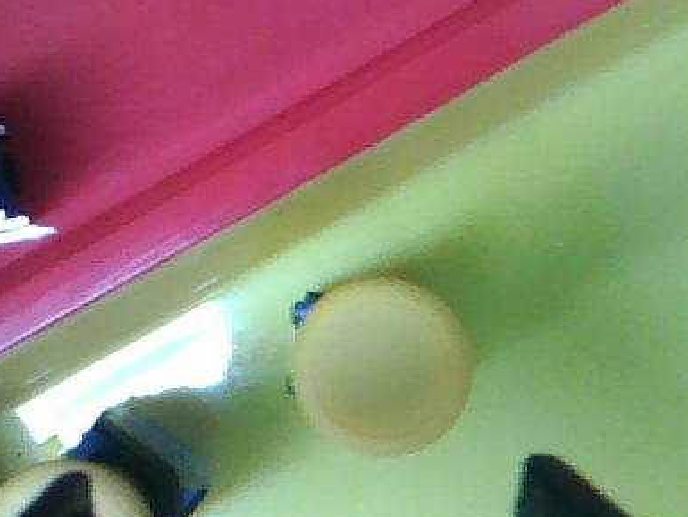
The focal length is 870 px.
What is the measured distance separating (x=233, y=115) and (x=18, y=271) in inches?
3.09

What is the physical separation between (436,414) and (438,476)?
7.9 cm

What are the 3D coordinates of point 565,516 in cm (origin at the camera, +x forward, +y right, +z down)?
(9.6, 2.4, 2.8)

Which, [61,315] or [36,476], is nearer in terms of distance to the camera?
[36,476]

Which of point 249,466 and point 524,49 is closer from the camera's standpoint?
point 524,49

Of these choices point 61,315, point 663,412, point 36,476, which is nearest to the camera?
point 36,476

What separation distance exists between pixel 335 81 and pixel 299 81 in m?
0.01

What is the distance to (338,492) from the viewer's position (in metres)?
0.26

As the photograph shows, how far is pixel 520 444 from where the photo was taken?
26.0cm

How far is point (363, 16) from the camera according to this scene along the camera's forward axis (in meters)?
0.26

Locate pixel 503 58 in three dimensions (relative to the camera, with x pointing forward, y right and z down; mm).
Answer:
(230, 41, -51)

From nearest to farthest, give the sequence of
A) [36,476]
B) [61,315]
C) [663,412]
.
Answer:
[36,476], [61,315], [663,412]

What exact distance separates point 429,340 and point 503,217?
8.4 centimetres

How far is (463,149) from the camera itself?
0.26 meters

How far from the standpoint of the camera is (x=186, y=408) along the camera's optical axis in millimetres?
261

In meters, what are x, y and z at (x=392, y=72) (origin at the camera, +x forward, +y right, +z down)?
(0.235, 0.013, -0.049)

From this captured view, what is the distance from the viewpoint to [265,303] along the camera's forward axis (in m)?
0.26

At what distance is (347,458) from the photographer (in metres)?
0.26

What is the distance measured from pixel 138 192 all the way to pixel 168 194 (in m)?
0.02

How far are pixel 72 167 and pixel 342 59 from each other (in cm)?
8.7

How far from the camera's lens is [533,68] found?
9.45 inches

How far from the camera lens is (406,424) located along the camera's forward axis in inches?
7.40

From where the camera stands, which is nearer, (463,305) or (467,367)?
(467,367)
